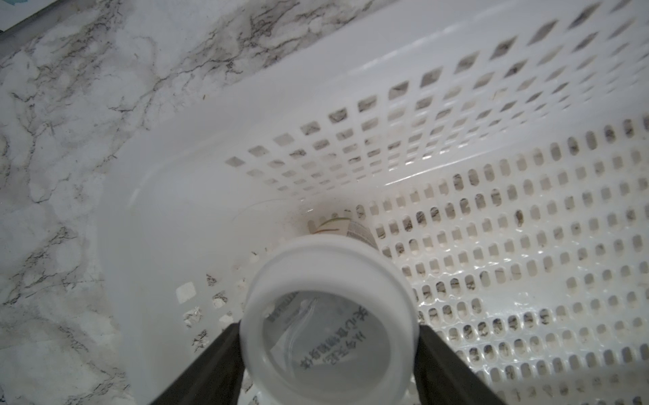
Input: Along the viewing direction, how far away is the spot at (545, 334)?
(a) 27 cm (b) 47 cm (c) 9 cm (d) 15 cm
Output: (d) 15 cm
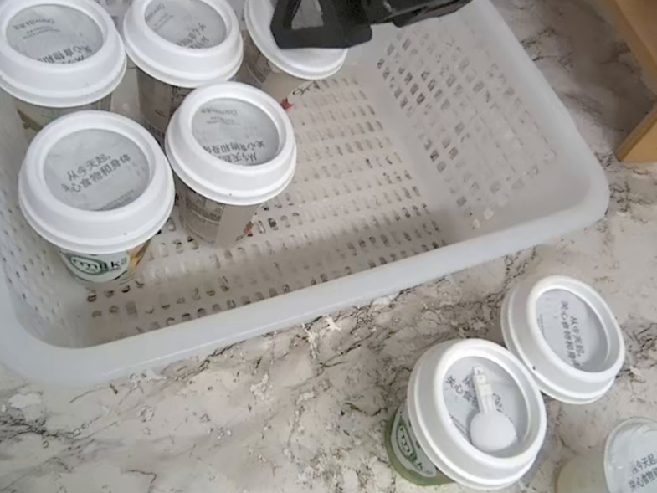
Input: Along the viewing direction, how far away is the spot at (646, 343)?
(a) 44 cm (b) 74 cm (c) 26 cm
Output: (a) 44 cm
